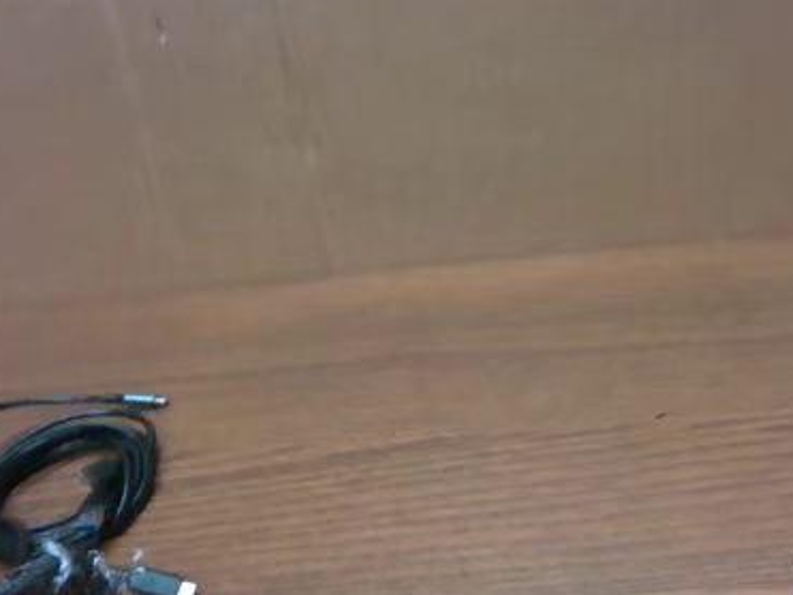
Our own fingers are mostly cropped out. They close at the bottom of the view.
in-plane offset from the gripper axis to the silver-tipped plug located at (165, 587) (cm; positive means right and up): [-14.0, -17.6]
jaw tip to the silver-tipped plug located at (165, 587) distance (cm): 28.6
